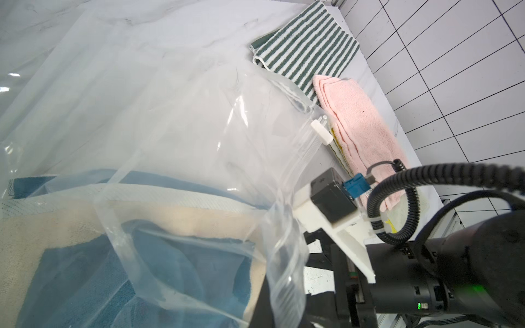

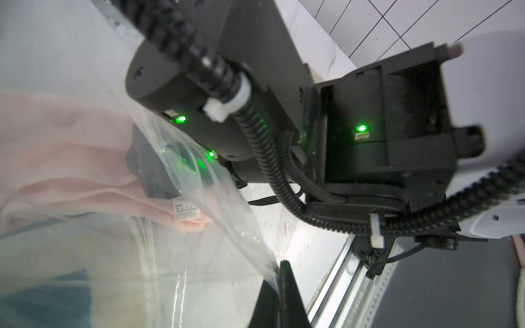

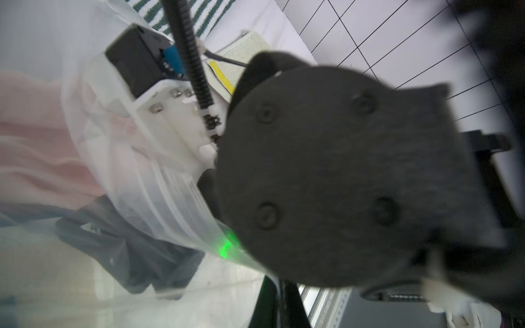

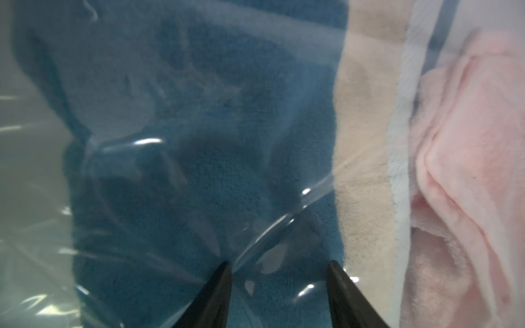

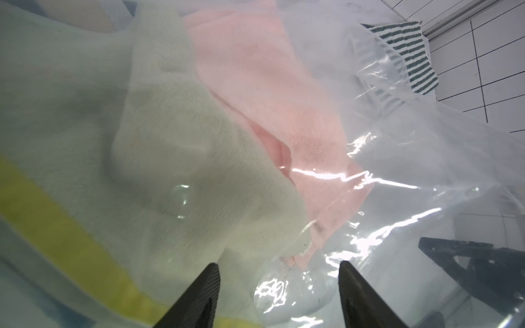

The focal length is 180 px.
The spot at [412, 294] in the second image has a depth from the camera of 13.7 inches.
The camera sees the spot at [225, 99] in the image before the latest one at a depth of 2.9 inches.
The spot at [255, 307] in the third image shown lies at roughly 2.6 inches from the camera.
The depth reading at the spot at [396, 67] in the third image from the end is 18.1 inches.
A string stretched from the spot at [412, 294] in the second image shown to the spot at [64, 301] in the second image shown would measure 20.5 inches.
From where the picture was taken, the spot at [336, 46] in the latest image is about 13.9 inches away.
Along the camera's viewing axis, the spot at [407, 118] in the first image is 23.4 inches out.
